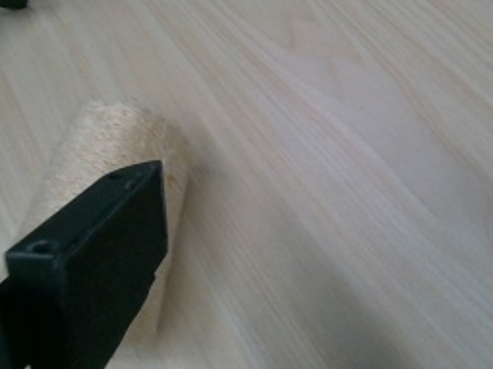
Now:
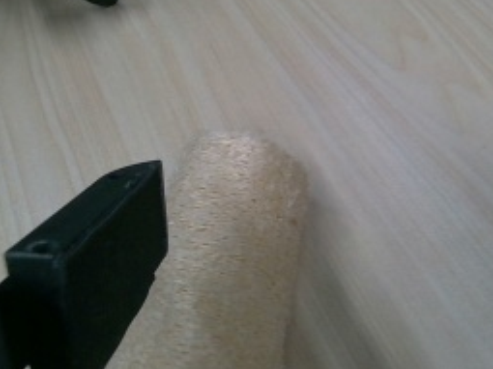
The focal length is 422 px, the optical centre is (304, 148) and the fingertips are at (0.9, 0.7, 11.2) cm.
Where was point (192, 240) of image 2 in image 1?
[64, 193]
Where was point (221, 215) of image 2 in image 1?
[91, 169]
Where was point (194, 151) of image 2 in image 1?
[74, 120]
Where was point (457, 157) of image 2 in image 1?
[338, 120]
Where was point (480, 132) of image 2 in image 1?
[359, 97]
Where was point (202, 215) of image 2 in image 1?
[74, 171]
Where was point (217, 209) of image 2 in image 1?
[87, 164]
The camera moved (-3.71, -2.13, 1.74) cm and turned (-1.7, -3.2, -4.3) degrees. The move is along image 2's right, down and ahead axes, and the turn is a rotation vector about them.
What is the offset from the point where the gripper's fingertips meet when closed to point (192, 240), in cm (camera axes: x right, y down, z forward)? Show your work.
Match in image 1: (64, 193)
Lens distortion: small
Without the rotation = (64, 193) rotated by (1.7, 3.2, 4.3) degrees = (93, 163)
Shift in x = 93 − 192 = -99 px
Pixels from centre = 93 − 304 = -211 px
Depth = (focal length × move right − pixels from centre × move ahead) ÷ shift = (422 × (-3.71) − (-211) × 1.74) ÷ (-99) = (-1565.62 − (-367.14)) ÷ (-99) = -1198.48 ÷ (-99) = 12.1 cm
Right of the camera = (x − centre x) × depth ÷ focal length = (192 − 304) × 12.1 ÷ 422 = -3.2 cm
Down from the camera = (y − centre y) × depth ÷ focal length = (240 − 148) × 12.1 ÷ 422 = 2.6 cm
Offset = (right, down, depth) − fingertips = (-3.2, 2.6, 12.1) − (0.9, 0.7, 11.2) = (-4.1, 1.9, 0.9) cm
Is that point where the fingertips would close? no
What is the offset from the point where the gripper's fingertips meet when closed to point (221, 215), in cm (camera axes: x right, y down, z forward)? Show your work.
Match in image 1: (91, 169)
Lens distortion: small
Without the rotation = (91, 169) rotated by (1.7, 3.2, 4.3) degrees = (119, 141)
Shift in x = 119 − 221 = -102 px
Pixels from centre = 119 − 304 = -185 px
Depth = (focal length × move right − pixels from centre × move ahead) ÷ shift = (422 × (-3.71) − (-185) × 1.74) ÷ (-102) = (-1565.62 − (-321.9)) ÷ (-102) = -1243.72 ÷ (-102) = 12.2 cm
Right of the camera = (x − centre x) × depth ÷ focal length = (221 − 304) × 12.2 ÷ 422 = -2.4 cm
Down from the camera = (y − centre y) × depth ÷ focal length = (215 − 148) × 12.2 ÷ 422 = 1.9 cm
Offset = (right, down, depth) − fingertips = (-2.4, 1.9, 12.2) − (0.9, 0.7, 11.2) = (-3.3, 1.2, 1.0) cm
Is that point where the fingertips would close? maybe
